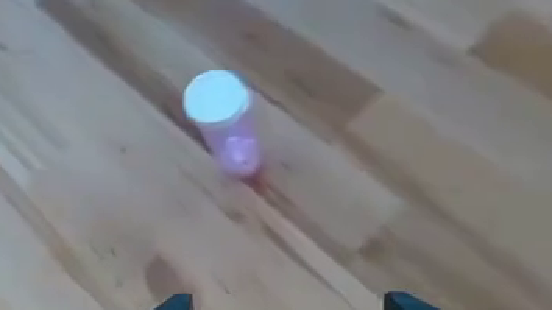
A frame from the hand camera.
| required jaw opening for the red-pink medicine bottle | 2.4 cm. |
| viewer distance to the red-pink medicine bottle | 21.3 cm. |
